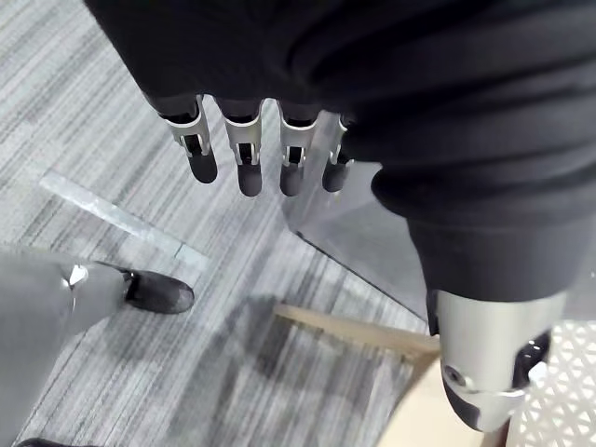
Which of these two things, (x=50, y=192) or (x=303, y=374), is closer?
(x=50, y=192)

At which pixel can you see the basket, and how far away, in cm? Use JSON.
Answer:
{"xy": [559, 410], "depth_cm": 24.5}

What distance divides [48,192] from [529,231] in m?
0.65

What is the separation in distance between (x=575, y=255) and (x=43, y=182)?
2.190 ft

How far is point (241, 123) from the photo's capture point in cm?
13.2

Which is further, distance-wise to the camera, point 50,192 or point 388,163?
point 50,192

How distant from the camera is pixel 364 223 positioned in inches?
19.73

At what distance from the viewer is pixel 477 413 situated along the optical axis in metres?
0.12

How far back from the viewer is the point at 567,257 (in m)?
0.07

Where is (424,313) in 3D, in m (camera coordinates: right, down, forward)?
(0.325, 0.219, 0.769)

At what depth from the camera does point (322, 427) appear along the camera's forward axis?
627 mm

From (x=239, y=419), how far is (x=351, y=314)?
1.082ft

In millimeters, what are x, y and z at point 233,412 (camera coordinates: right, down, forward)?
(-142, 353, 557)

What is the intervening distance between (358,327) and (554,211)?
0.33 m

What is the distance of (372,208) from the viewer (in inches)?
17.56

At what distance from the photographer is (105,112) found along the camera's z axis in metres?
0.54

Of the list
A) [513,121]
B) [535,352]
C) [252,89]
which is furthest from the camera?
[535,352]

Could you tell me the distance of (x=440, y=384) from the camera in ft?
0.77
